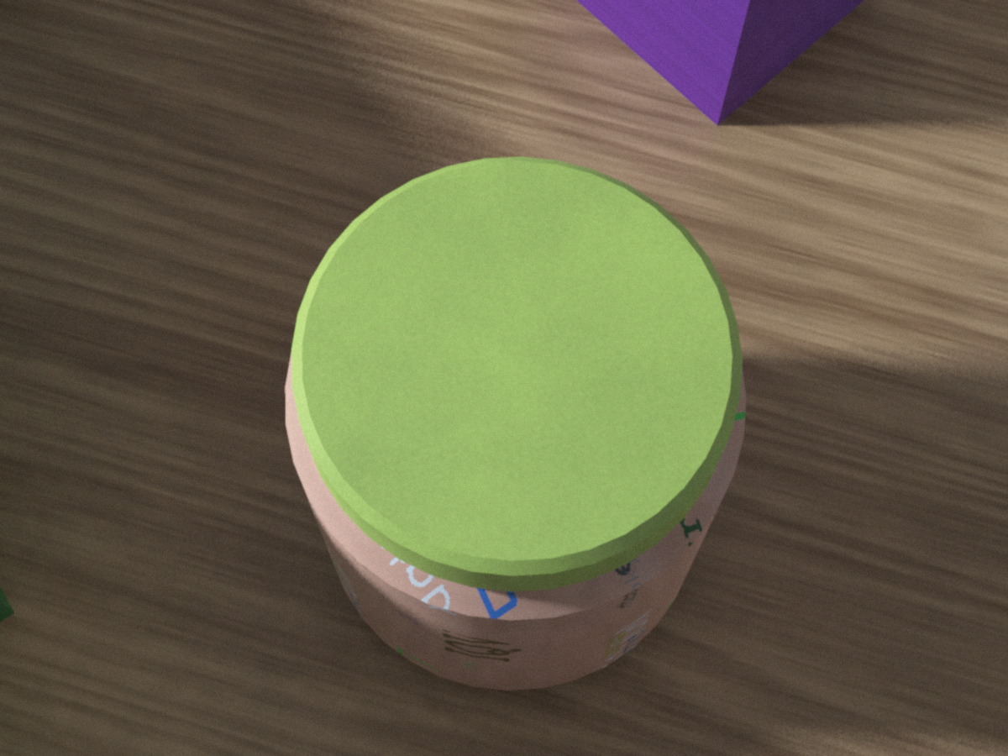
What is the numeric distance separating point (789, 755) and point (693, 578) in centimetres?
4.3

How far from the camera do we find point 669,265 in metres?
0.269

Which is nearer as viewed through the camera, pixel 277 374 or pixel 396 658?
pixel 396 658

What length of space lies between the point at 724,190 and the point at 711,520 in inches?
5.06

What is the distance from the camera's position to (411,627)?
29.5 cm

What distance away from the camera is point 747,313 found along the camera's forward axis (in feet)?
1.214

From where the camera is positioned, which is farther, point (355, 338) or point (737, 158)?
point (737, 158)

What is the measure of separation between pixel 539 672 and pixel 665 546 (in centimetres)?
5.9

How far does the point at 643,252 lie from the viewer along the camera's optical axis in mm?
269

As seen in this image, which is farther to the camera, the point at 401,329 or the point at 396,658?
the point at 396,658

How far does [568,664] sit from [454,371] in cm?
8.0

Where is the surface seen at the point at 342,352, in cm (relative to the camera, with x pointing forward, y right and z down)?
(26.2, -2.7, -0.4)

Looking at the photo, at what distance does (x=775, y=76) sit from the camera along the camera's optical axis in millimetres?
394

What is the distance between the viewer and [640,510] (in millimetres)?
253

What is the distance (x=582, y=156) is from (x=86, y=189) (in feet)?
0.402

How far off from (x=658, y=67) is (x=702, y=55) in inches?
0.91

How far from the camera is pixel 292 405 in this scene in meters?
0.279

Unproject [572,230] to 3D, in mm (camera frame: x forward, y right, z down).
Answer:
(271, 12, -26)

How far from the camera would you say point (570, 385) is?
0.261 metres

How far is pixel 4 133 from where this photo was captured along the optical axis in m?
0.387

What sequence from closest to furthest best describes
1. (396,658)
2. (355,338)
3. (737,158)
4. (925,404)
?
(355,338), (396,658), (925,404), (737,158)

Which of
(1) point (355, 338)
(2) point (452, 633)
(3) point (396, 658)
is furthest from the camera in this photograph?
(3) point (396, 658)

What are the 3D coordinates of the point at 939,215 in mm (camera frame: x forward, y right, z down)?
(380, 107, -40)
